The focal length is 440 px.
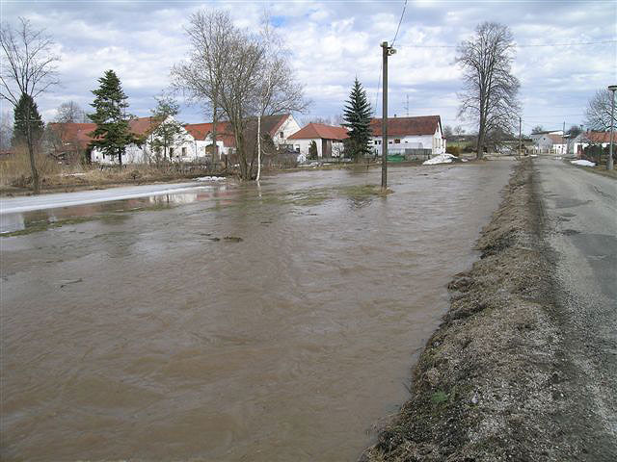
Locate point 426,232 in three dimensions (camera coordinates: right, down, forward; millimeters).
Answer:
(3013, 37, 11344)

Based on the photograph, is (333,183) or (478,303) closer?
(478,303)

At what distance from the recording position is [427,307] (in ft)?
20.1

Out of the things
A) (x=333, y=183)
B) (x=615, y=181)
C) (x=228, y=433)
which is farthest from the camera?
(x=333, y=183)

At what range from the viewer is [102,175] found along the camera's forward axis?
32281 millimetres

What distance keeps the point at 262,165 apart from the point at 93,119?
668 inches

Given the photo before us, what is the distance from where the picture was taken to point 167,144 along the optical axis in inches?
1722

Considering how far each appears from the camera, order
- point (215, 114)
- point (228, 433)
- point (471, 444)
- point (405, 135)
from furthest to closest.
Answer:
1. point (405, 135)
2. point (215, 114)
3. point (228, 433)
4. point (471, 444)

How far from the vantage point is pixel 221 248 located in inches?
408

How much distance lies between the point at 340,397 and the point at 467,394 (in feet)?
3.82

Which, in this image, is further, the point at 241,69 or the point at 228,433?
the point at 241,69

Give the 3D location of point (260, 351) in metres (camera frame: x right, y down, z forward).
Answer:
(-0.54, 1.37, 5.04)

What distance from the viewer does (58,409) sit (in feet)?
13.6

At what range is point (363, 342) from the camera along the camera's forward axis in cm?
515

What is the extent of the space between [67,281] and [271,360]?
17.2 ft

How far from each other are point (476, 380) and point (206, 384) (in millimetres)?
2532

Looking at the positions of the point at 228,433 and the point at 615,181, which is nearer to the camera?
the point at 228,433

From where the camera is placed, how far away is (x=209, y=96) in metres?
37.8

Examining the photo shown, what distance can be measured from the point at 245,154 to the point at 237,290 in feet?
94.6

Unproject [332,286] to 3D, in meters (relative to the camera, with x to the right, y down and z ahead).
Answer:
(0.38, 0.90, 7.23)

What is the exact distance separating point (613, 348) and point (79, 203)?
861 inches

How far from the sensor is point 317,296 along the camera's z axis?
677cm

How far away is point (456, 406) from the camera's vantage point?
10.7 ft
